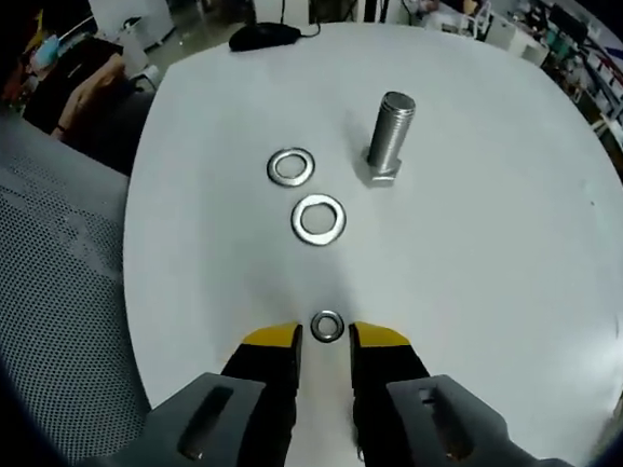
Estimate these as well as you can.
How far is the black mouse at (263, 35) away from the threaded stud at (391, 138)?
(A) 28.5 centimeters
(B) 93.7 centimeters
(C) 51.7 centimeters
(A) 28.5 centimeters
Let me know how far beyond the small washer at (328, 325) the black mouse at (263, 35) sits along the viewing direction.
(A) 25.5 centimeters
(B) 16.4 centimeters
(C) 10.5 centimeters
(C) 10.5 centimeters
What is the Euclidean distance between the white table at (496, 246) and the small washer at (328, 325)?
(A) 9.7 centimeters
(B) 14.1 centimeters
(B) 14.1 centimeters
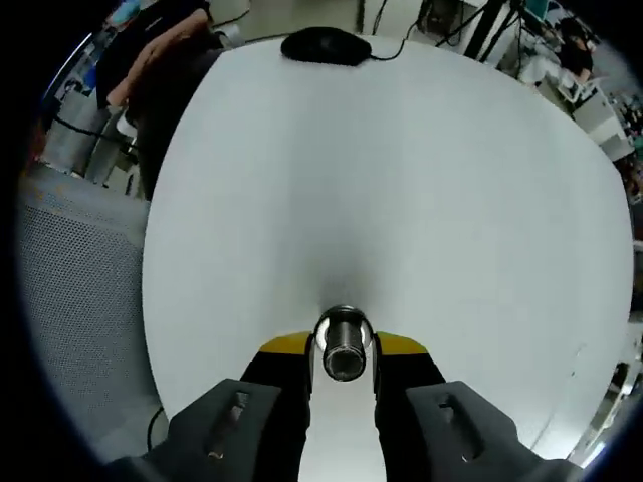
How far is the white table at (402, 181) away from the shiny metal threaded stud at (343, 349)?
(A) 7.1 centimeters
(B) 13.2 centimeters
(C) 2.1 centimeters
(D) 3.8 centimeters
(B) 13.2 centimeters
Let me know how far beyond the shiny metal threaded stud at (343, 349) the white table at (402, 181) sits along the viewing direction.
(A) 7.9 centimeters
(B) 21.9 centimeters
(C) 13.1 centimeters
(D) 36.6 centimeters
(A) 7.9 centimeters
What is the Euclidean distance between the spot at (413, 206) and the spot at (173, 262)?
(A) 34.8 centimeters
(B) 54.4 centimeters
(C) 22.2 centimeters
(C) 22.2 centimeters
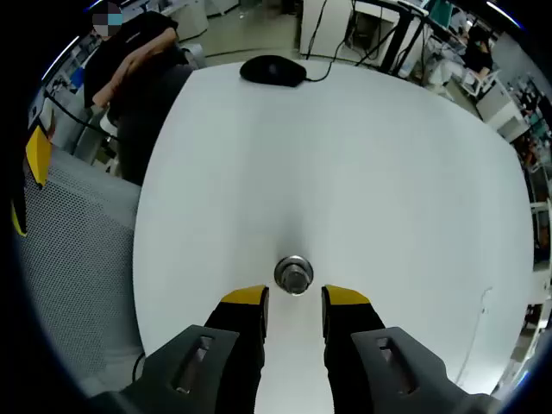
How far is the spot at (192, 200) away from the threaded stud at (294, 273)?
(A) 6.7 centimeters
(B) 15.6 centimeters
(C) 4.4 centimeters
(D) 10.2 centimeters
(B) 15.6 centimeters
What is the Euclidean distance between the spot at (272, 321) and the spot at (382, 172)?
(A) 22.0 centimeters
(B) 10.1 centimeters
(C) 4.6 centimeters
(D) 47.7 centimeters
(A) 22.0 centimeters
